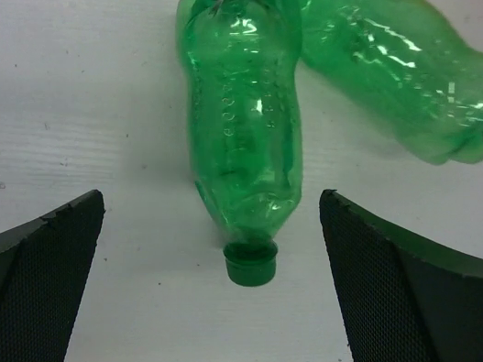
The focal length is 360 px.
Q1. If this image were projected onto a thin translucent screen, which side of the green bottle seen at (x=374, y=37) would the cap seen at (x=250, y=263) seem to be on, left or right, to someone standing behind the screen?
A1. right

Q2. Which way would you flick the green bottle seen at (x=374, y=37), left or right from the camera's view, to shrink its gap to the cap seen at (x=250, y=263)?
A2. left

